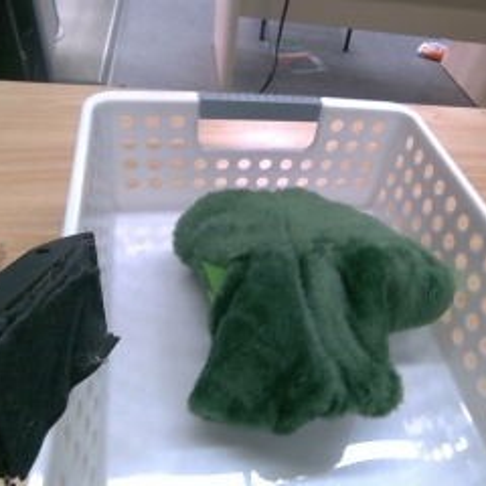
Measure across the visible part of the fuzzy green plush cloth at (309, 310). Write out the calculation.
Physical size ≈ 12.2 cm
Edges: (211, 313), (446, 306)
Size in pixels = √((446 - 211)² + (313 - 306)²) = 235 px
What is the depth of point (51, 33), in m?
1.495
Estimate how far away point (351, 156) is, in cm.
31.2
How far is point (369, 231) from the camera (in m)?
0.228
